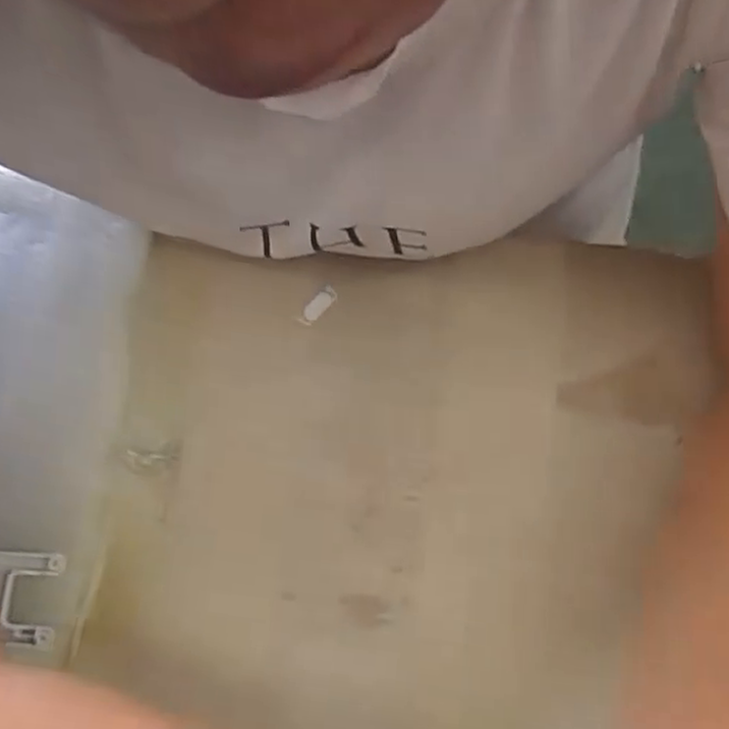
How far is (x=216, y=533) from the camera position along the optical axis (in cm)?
35.7

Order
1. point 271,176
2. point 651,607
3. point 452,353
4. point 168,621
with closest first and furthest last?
point 651,607, point 271,176, point 168,621, point 452,353

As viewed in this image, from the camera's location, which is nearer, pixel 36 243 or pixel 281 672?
pixel 281 672

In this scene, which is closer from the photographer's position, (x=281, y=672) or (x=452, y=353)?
(x=281, y=672)

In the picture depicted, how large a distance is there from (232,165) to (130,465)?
0.151m

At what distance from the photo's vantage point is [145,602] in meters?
0.348

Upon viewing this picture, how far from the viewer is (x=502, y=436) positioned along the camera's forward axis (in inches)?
14.63

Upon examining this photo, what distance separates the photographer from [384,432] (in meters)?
0.373

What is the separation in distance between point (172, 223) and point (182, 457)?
10.9 cm

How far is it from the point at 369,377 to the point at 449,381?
0.039 m

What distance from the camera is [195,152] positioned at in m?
0.299

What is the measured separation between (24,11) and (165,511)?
216 mm

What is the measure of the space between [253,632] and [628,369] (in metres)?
0.210

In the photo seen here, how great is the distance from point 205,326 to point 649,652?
23.7cm

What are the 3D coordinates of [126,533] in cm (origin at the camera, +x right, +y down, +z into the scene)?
(-10.9, 7.7, 35.7)

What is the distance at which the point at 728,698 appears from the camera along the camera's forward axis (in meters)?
0.233

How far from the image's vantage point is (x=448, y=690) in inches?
13.54

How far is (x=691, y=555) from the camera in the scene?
0.877ft

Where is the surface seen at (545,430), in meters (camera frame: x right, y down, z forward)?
(0.086, 0.031, 0.370)

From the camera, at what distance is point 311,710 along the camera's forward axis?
1.092ft

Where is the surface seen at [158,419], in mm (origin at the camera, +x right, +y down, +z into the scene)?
(-98, 26, 371)

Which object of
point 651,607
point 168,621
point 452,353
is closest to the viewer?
point 651,607

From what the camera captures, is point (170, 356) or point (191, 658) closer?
point (191, 658)
